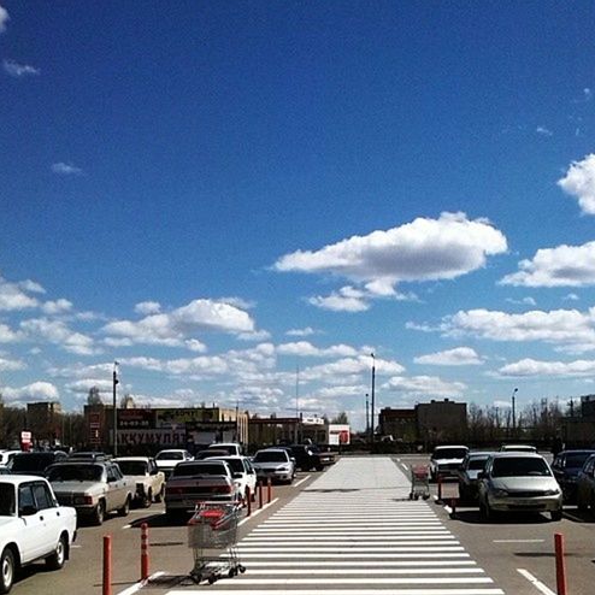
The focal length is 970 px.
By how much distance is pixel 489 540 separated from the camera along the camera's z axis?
1957 cm

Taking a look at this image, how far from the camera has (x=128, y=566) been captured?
1626cm

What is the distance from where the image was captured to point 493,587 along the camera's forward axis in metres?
13.5

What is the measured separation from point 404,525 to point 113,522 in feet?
25.9

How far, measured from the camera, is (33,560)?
14.4m

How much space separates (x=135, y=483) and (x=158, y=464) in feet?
47.2

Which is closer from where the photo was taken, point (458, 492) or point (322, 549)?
point (322, 549)

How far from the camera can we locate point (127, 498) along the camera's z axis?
1082 inches

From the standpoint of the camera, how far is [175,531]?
2253cm

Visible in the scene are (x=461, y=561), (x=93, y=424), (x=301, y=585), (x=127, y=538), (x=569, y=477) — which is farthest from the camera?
(x=93, y=424)

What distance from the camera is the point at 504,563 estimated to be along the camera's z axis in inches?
632

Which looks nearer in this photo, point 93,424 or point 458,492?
point 458,492

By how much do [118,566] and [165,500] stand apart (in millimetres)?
8818

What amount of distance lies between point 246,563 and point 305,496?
17810 mm

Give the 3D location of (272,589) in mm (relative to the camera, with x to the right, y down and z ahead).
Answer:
(-348, 4110, 13484)

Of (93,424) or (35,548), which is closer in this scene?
(35,548)

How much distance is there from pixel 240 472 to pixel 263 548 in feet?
37.7

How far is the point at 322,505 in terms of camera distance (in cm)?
2996

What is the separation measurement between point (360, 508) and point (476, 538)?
8.79 metres

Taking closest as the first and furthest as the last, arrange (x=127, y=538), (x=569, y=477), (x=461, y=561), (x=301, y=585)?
(x=301, y=585) < (x=461, y=561) < (x=127, y=538) < (x=569, y=477)

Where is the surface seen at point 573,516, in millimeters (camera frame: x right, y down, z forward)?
(7111, 5626, 24507)

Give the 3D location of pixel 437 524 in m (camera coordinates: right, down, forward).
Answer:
(3.39, 5.49, 23.10)

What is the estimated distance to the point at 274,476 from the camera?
42.3 meters
